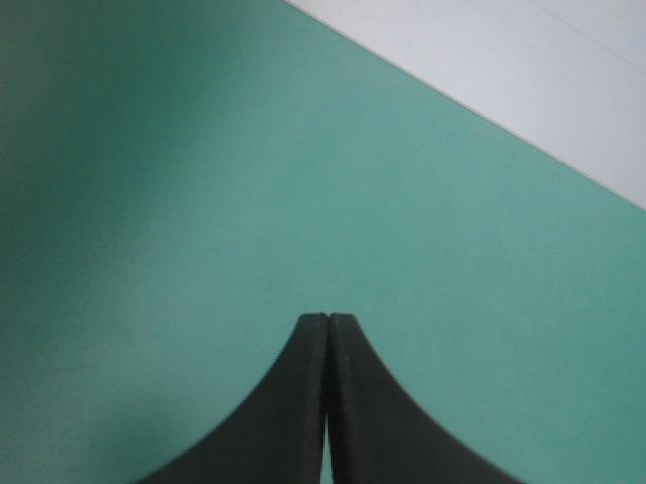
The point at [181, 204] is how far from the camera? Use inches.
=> Its depth is about 17.2 inches.
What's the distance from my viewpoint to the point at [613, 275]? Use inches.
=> I'd say 22.9 inches.
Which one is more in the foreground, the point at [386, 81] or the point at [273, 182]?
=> The point at [273, 182] is closest.
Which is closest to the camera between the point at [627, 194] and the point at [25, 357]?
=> It's the point at [25, 357].
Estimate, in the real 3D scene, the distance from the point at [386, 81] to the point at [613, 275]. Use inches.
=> Close to 13.6 inches.
